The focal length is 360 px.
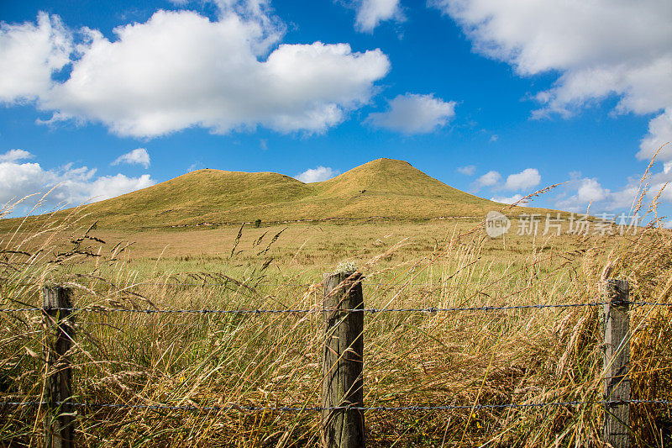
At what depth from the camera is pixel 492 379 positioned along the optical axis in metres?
2.76

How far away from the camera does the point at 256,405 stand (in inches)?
91.6

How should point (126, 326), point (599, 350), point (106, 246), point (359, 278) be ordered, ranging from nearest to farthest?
point (359, 278) < point (599, 350) < point (126, 326) < point (106, 246)

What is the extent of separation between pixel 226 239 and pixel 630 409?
3969 cm

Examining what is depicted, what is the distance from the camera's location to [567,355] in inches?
97.0

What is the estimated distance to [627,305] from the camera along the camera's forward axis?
7.82ft

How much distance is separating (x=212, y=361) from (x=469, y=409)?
2.03 metres

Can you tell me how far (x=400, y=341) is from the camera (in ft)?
9.98

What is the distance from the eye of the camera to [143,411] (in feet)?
7.42

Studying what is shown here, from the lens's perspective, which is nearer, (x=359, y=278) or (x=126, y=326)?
(x=359, y=278)

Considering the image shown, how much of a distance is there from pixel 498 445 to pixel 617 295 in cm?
130

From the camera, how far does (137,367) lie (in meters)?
2.92

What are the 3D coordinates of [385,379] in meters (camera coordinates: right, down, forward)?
(0.37, 1.16, 2.68)

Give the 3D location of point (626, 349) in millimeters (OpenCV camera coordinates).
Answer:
(1903, 821, 2359)

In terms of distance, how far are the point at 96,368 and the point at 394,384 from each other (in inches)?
90.3

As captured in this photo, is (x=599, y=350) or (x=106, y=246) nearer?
(x=599, y=350)

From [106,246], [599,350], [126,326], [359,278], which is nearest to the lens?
[359,278]

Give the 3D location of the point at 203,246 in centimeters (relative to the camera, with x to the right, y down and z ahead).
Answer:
(-1137, 195, 3092)

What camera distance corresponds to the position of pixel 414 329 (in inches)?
133

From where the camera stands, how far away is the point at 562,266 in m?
3.76

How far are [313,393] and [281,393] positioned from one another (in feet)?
0.68

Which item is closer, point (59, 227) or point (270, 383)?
point (270, 383)

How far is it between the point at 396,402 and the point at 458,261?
2394 millimetres
